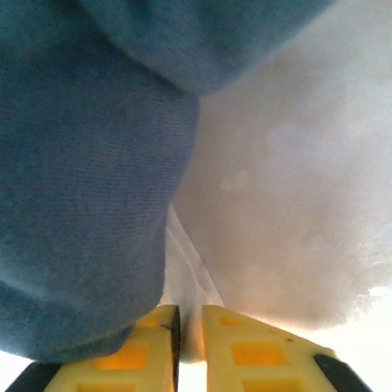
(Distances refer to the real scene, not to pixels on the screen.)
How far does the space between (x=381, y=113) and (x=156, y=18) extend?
0.185ft

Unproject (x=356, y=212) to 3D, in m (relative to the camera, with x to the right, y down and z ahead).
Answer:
(0.041, 0.004, 0.083)

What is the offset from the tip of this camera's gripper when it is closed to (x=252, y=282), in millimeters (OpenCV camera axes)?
(18, -11, 1)

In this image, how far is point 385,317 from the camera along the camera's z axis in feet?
0.284

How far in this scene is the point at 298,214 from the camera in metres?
0.086

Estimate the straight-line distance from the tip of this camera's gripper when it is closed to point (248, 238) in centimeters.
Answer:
3.0

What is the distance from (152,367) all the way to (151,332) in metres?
0.013

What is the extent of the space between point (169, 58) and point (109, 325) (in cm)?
5.9

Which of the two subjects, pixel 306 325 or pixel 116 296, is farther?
pixel 306 325

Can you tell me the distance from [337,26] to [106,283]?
0.076 meters

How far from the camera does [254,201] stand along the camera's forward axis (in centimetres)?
8.8

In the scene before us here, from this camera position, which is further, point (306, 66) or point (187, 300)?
point (187, 300)

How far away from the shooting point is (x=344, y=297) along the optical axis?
0.289 ft

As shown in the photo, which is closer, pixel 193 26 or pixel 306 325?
pixel 193 26

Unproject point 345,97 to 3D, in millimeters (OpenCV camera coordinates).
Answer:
(36, -24, 77)

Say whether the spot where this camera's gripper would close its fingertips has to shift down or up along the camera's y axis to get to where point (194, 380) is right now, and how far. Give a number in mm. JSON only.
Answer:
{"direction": "down", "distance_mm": 24}

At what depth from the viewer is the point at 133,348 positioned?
0.226 feet

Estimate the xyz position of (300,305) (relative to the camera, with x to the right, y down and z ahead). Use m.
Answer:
(0.030, 0.031, 0.092)

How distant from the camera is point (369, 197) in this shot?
8.1 centimetres

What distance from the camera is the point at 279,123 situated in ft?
0.270

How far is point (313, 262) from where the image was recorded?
0.289ft

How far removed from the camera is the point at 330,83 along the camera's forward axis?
78mm

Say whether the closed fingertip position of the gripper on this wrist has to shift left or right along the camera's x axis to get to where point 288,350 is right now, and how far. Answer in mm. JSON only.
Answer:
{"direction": "right", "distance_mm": 21}
